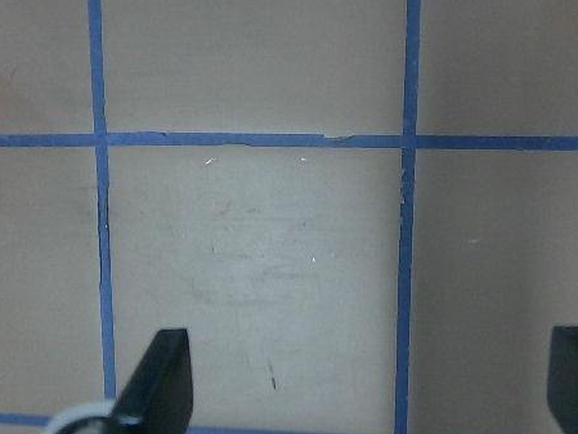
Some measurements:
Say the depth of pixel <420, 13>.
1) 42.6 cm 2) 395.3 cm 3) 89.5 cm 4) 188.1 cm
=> 1) 42.6 cm
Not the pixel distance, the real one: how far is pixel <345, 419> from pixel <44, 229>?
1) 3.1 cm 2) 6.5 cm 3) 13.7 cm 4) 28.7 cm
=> 4) 28.7 cm
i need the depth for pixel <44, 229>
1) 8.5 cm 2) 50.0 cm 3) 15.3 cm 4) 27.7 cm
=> 2) 50.0 cm
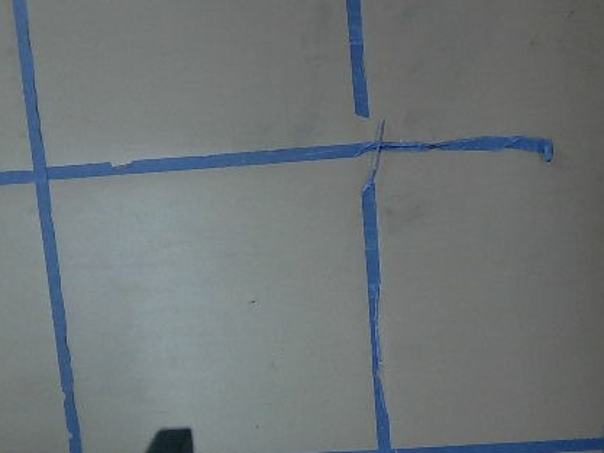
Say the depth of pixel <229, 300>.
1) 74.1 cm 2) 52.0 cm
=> 2) 52.0 cm
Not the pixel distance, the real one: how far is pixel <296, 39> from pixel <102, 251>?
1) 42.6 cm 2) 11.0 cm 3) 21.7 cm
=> 3) 21.7 cm
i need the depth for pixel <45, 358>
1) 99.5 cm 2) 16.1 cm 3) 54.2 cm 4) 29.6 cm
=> 3) 54.2 cm
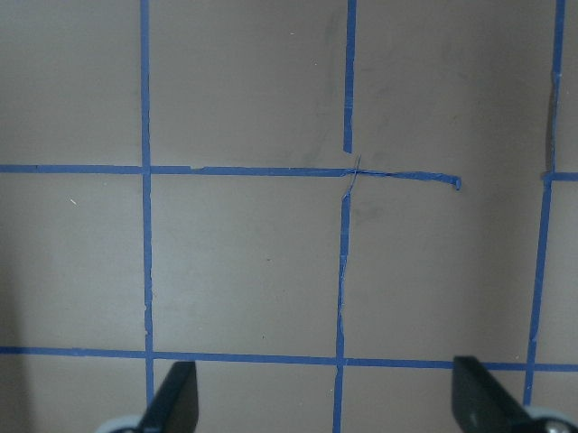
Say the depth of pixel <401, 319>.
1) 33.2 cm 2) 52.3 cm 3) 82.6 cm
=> 2) 52.3 cm
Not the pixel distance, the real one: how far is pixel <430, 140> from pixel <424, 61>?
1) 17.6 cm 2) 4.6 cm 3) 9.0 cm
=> 3) 9.0 cm
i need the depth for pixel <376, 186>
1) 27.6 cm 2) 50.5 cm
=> 2) 50.5 cm
